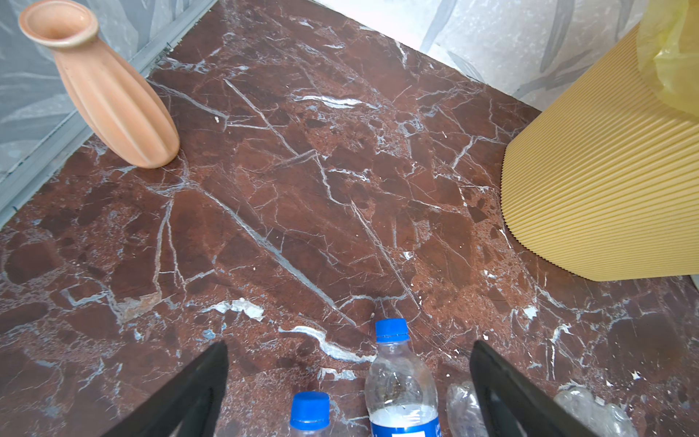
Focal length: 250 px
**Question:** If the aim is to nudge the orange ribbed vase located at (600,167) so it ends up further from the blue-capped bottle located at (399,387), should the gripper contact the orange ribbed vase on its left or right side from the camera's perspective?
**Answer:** left

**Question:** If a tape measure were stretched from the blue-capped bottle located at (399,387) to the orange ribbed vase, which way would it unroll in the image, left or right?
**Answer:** right

